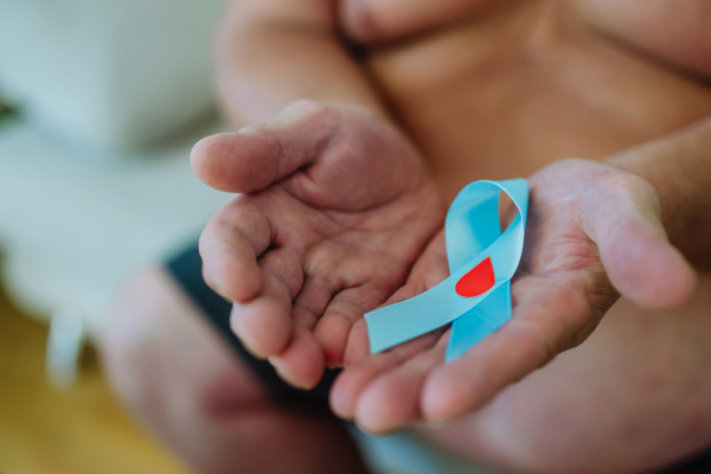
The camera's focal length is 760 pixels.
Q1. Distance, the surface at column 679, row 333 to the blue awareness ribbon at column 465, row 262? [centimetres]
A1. 11.8cm

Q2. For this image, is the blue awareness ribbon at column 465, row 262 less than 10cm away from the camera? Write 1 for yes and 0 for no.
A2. 0

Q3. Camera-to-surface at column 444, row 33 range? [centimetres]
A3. 42.9cm

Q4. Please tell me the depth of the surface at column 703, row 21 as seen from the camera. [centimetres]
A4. 36.7cm

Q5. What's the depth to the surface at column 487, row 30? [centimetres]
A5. 42.8cm

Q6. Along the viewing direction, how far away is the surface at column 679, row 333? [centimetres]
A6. 35.6cm

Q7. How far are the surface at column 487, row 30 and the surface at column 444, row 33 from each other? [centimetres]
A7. 2.4cm

